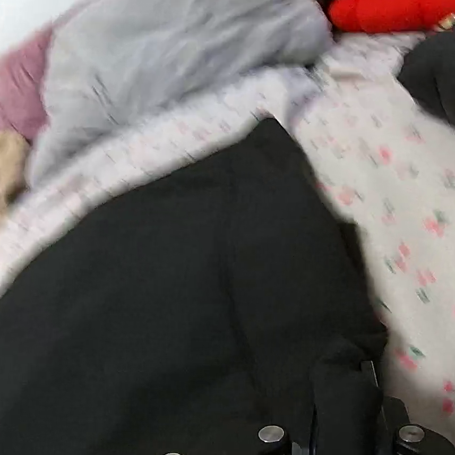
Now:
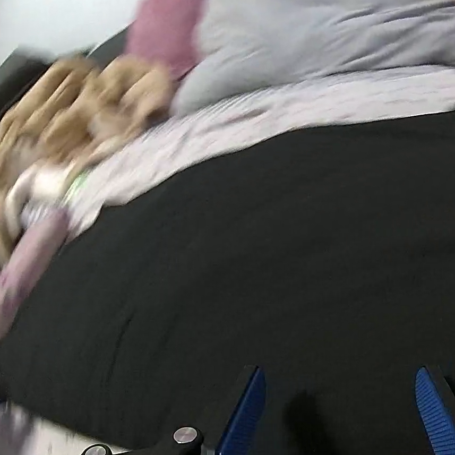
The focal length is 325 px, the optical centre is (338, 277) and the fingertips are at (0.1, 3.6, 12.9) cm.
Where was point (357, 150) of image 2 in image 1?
[144, 223]
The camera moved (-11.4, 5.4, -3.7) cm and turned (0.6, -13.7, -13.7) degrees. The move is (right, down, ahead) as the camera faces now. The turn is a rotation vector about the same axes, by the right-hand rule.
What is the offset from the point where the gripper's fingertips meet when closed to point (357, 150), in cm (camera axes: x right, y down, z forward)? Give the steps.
In image 1: (144, 223)
Lens distortion: too large to triangulate
Depth ≈ 32.2 cm
Right of the camera ≈ 1.9 cm
Down from the camera ≈ -13.4 cm
From the fingertips = (right, down, depth) - fingertips = (1.9, -13.4, 32.2) - (0.1, 3.6, 12.9) = (1.8, -17.0, 19.3) cm
Between the fingers? no
